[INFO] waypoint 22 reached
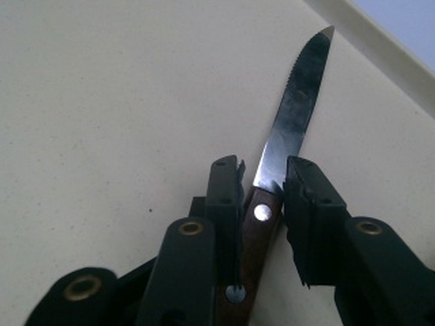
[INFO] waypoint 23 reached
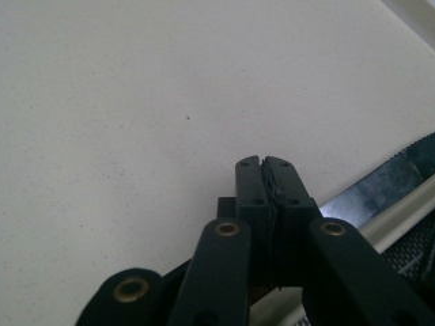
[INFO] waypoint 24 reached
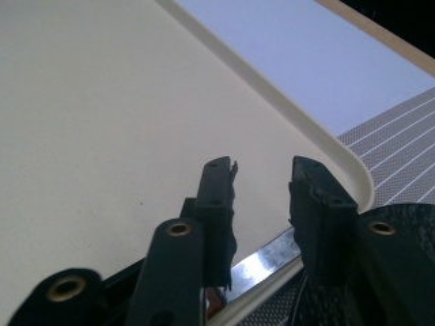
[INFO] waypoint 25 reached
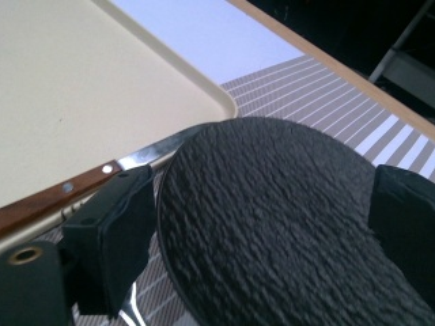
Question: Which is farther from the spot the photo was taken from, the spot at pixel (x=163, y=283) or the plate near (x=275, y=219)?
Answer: the plate near (x=275, y=219)

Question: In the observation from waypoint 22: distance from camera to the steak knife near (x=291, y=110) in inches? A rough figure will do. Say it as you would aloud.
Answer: five inches

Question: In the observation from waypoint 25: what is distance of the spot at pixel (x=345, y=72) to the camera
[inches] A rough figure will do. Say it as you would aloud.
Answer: nineteen inches

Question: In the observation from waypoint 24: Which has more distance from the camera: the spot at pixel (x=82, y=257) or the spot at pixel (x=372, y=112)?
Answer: the spot at pixel (x=372, y=112)

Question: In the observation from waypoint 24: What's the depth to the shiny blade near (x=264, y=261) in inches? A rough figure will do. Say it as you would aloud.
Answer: six inches

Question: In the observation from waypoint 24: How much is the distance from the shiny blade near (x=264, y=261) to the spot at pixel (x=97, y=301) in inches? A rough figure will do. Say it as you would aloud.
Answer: five inches

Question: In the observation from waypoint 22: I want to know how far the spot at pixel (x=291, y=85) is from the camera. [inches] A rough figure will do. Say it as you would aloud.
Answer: five inches

